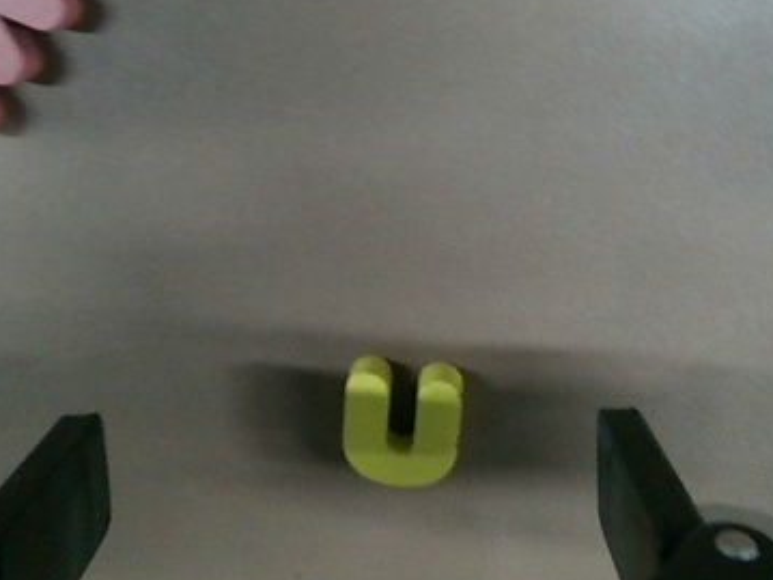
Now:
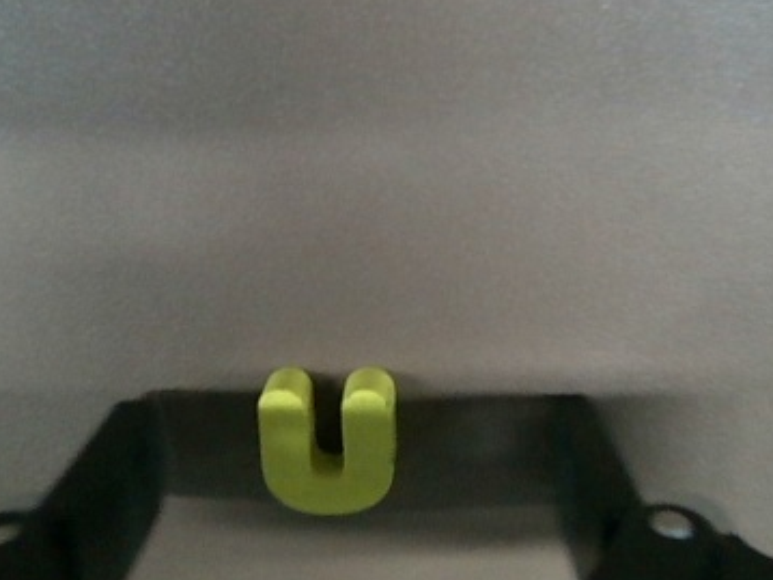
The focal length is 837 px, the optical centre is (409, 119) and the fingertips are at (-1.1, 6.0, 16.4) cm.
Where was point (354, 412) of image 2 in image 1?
[428, 400]
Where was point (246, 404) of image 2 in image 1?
[321, 379]
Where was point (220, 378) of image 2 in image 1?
[288, 351]
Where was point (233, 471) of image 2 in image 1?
[299, 437]
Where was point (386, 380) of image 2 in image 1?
[457, 374]
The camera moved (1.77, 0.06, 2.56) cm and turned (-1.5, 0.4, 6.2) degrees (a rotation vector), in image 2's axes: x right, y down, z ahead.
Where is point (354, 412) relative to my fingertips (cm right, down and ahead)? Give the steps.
In image 1: (428, 400)
Lens distortion: small
Corrected for the turn = (428, 400) rotated by (1.5, -0.4, -6.2) degrees = (451, 372)
Shift in x = 451 - 354 = 97 px
Pixels from centre = 451 - 409 = 42 px
Depth = (focal length × move right - pixels from centre × move ahead) / shift = (837 × 1.77 - 42 × 2.56) / 97 = (1481.49 - 107.52) / 97 = 1373.97 / 97 = 14.2 cm
Right of the camera = (x - centre x) × depth / focal length = (354 - 409) × 14.2 / 837 = -0.9 cm
Down from the camera = (y - centre y) × depth / focal length = (412 - 119) × 14.2 / 837 = 5.0 cm
Offset = (right, down, depth) - fingertips = (-0.9, 5.0, 14.2) - (-1.1, 6.0, 16.4) = (0.2, -1.0, -2.2) cm
Would closing now pinch that exact spot? maybe
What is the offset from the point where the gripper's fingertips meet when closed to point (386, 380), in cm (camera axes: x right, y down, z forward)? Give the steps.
In image 1: (457, 374)
Lens distortion: small
Corrected for the turn = (457, 374) rotated by (1.5, -0.4, -6.2) degrees = (477, 344)
Shift in x = 477 - 386 = 91 px
Pixels from centre = 477 - 409 = 68 px
Depth = (focal length × move right - pixels from centre × move ahead) / shift = (837 × 1.77 - 68 × 2.56) / 91 = (1481.49 - 174.08) / 91 = 1307.41 / 91 = 14.4 cm
Right of the camera = (x - centre x) × depth / focal length = (386 - 409) × 14.4 / 837 = -0.4 cm
Down from the camera = (y - centre y) × depth / focal length = (380 - 119) × 14.4 / 837 = 4.5 cm
Offset = (right, down, depth) - fingertips = (-0.4, 4.5, 14.4) - (-1.1, 6.0, 16.4) = (0.7, -1.5, -2.0) cm
Would closing now pinch that exact spot? maybe
